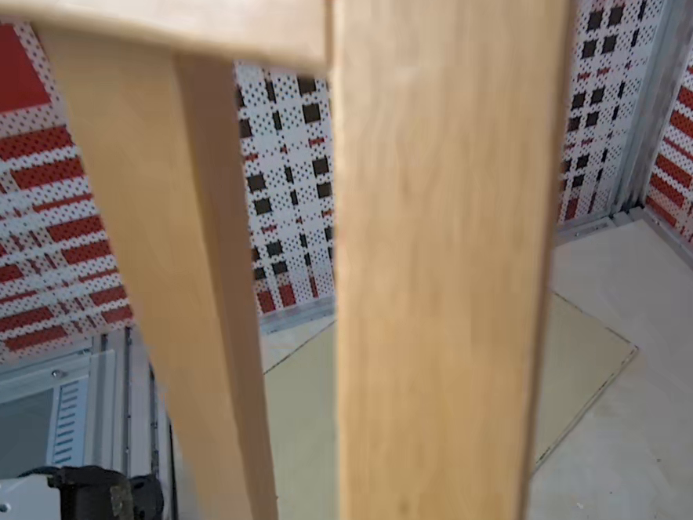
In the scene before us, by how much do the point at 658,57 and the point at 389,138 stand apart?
79.4cm

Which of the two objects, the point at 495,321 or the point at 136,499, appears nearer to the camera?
the point at 495,321

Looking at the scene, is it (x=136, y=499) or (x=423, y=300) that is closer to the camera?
(x=423, y=300)

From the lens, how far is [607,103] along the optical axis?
0.720m

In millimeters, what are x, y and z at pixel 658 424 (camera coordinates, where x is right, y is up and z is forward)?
(349, -171, 547)

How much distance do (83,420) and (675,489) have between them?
0.660 metres

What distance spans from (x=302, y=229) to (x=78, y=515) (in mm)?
398

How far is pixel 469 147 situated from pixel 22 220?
0.667 metres

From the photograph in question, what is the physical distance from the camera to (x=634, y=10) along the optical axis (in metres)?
0.639

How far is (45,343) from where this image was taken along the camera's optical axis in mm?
723

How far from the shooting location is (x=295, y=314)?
0.787 metres

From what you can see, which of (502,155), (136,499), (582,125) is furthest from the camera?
(582,125)

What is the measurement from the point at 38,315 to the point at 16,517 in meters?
0.353

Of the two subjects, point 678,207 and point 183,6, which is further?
point 678,207

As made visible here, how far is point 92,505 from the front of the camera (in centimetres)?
43.0

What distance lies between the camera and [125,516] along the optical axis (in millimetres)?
444

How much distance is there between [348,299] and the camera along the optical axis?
0.052 meters

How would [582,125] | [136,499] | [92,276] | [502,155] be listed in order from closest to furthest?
[502,155] < [136,499] < [92,276] < [582,125]

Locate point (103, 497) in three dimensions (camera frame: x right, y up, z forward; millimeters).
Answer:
(-192, -179, 440)

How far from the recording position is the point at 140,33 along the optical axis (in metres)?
0.056

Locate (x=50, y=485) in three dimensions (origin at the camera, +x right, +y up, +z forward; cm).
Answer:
(-22.4, -16.1, 42.4)

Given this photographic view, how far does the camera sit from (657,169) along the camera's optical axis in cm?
77.4

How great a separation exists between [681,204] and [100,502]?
807 mm
